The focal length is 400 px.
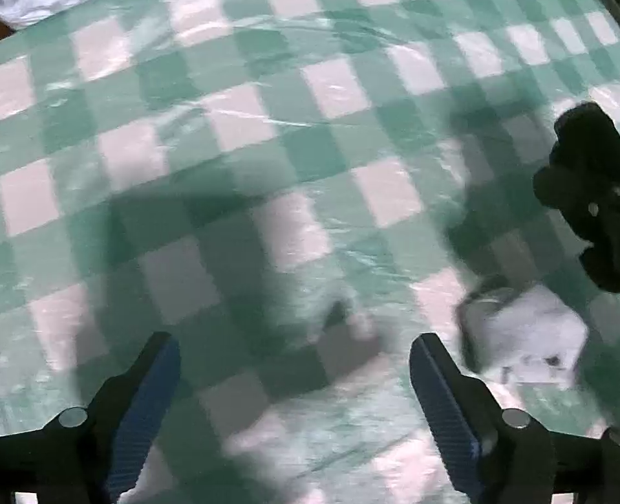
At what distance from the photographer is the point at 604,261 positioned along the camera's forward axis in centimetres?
15.2

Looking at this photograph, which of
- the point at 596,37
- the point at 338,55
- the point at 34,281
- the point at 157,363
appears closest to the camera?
the point at 157,363

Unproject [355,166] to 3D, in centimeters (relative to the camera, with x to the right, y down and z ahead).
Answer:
(2.5, -4.6, 21.0)

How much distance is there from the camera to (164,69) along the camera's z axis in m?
0.191

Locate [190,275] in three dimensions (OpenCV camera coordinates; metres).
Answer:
(-0.056, 0.011, 0.180)

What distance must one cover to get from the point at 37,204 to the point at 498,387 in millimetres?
260

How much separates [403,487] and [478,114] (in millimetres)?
227

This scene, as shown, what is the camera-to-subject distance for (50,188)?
0.544 ft

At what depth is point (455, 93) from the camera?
9.14 inches

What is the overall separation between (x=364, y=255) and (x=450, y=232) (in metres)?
0.054

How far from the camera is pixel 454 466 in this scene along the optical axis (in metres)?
0.075

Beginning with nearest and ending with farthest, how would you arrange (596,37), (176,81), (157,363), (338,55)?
(157,363), (176,81), (338,55), (596,37)

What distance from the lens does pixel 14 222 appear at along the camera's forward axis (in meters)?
0.156

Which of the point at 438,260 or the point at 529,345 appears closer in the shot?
the point at 529,345

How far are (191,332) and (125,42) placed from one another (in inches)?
6.40

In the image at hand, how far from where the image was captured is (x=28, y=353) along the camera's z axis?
5.71 inches

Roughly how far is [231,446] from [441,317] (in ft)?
0.410

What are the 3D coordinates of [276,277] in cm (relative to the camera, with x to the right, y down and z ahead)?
(-1.6, 1.2, 19.0)

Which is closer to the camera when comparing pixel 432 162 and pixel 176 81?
pixel 176 81

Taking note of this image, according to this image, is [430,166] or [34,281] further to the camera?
[430,166]

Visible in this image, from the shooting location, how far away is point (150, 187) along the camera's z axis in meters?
0.182

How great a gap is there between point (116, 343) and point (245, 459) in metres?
0.081

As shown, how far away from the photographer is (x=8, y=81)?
0.161 metres
